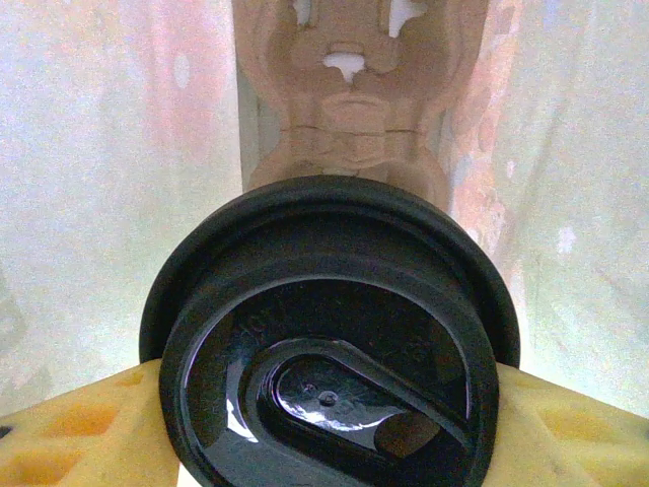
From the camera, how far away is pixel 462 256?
85mm

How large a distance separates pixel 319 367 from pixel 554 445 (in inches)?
1.68

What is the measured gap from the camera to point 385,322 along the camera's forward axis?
0.079 m

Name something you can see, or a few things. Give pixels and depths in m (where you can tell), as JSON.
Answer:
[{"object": "brown cardboard cup carrier", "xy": [345, 112]}, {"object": "black lid", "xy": [331, 355], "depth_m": 0.080}]

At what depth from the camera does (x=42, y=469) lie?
0.054 metres

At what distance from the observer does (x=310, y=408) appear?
87mm

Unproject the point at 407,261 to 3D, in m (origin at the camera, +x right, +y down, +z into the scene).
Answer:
(0.016, 0.003, 0.074)

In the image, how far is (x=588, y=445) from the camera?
0.201ft

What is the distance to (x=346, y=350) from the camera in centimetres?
7.9

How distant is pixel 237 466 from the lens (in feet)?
0.290

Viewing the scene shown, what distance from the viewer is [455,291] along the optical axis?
0.250 feet

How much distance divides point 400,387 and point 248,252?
0.132 ft

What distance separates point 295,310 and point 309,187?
0.025m

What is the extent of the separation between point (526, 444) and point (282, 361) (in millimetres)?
47

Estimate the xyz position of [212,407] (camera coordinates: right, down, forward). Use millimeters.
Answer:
(-23, 34, 83)
